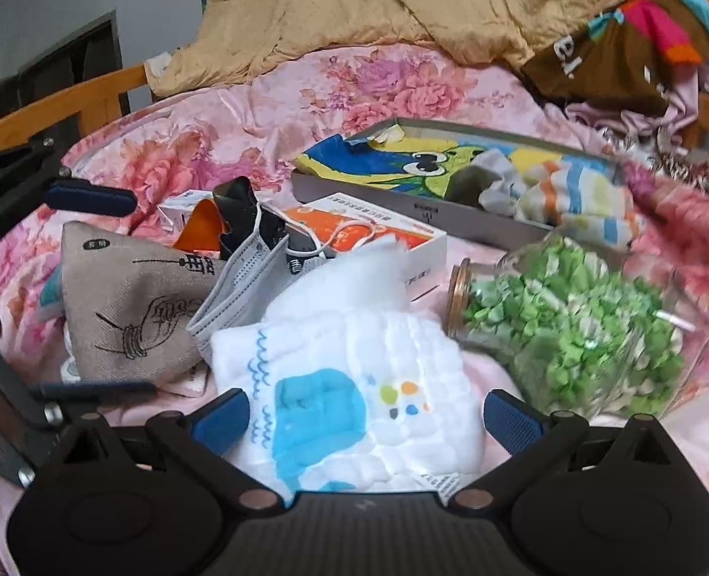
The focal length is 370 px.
Of the two, the point at column 293, row 185 and the point at column 329, row 123, the one nearest the camera is the point at column 293, row 185.
From where the picture was taken, the point at column 121, row 317 is about 153 millimetres away.
Depth comparison of the point at column 277, row 142 and the point at column 339, row 91: the farther is the point at column 339, row 91.
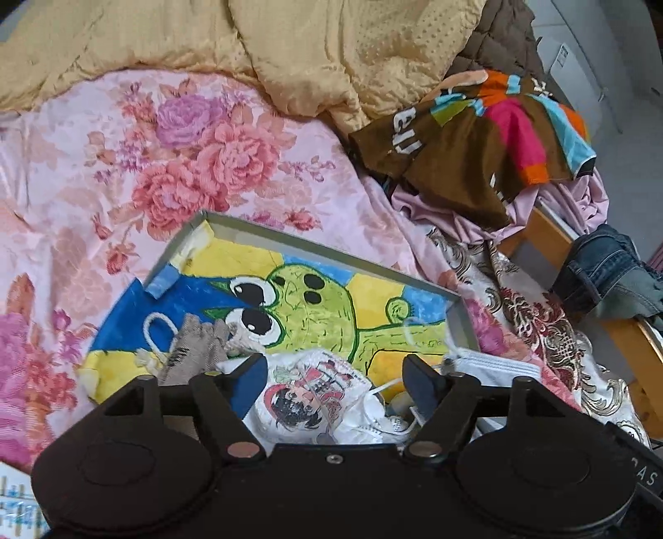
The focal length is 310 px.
Of the two, the point at column 199, row 197 and the point at column 337, row 227, the one nearest the camera is the point at column 199, row 197.
From where the picture was taken, the point at column 358, row 104 is about 521 millimetres away.
Depth comparison of the point at column 542, row 128 and the point at column 425, row 357: the farther is the point at column 542, row 128.
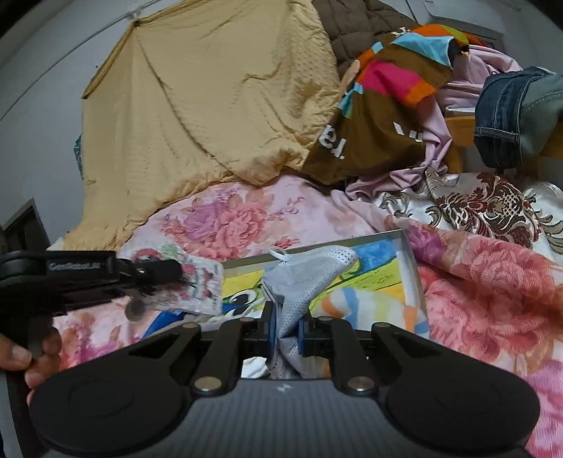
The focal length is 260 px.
Of the two, the point at column 119, row 192 and the point at column 238, row 302, the one nearest the camera is the point at column 238, row 302.
From where the picture was taken, the point at column 128, row 387 is about 47 millimetres away.
Depth comparison of the point at column 470, row 284 and the point at column 377, row 329: the farther is the point at column 470, row 284.
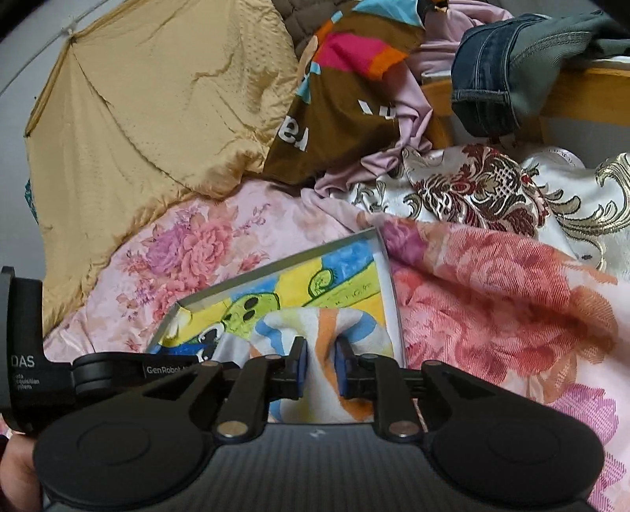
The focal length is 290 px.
Of the two, the point at column 213, row 208 and the point at column 428, row 36, the one nearest the camera is the point at column 428, row 36.
From where the picture was taken, the point at column 457, row 112 is about 255 millimetres away.
Depth comparison of the point at column 149, row 122 and the point at column 311, row 269: the farther is the point at column 149, row 122.
